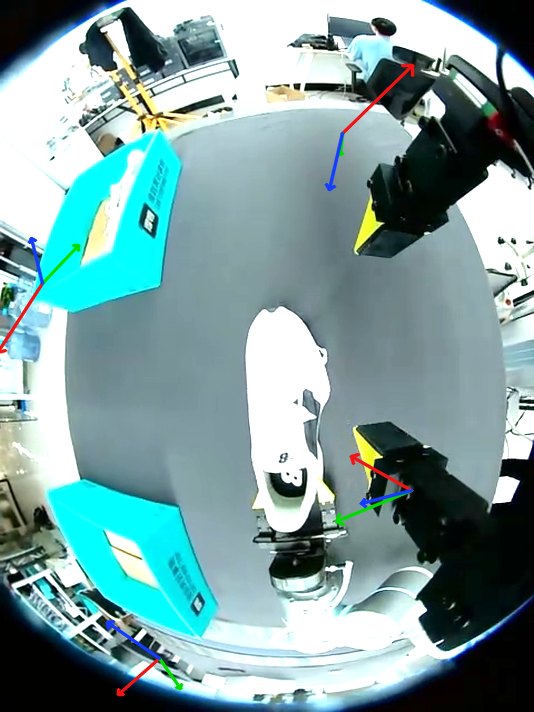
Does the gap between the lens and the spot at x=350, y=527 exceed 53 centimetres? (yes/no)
no
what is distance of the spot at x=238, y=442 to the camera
33.4 centimetres
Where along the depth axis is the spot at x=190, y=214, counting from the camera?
41.5 centimetres
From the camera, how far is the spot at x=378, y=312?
33.9 centimetres
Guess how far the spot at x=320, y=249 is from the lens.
36.6 centimetres
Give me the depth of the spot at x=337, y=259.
36.0 centimetres
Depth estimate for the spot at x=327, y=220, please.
37.4 centimetres
